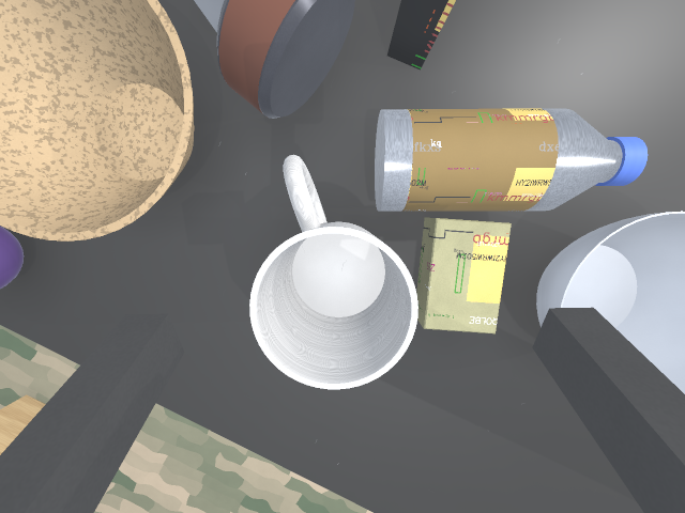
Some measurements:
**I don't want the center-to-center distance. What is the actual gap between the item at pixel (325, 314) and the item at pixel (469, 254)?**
Approximately 2 cm.

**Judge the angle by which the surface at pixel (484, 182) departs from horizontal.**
Approximately 30 deg.

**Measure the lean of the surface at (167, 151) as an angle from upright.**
Approximately 90 deg.

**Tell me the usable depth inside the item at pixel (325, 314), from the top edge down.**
Approximately 9 cm.

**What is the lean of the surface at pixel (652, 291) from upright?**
Approximately 33 deg.

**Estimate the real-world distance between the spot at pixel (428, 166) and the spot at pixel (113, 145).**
Approximately 22 cm.

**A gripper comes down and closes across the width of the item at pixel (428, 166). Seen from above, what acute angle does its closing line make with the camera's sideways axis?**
Approximately 85 deg.

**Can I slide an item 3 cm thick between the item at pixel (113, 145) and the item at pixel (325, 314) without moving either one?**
Yep.

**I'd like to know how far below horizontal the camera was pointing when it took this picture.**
Approximately 82 deg.

